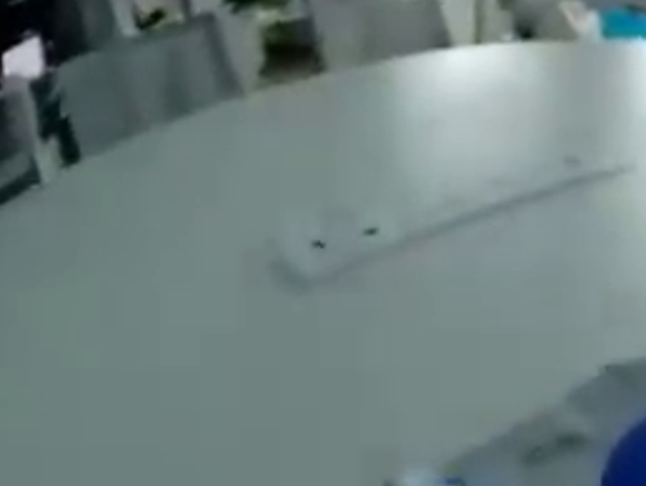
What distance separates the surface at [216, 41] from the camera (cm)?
Its depth is about 129.9 centimetres.
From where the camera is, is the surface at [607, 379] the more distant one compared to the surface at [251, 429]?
No.
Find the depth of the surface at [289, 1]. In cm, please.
Maybe 323.4 centimetres.
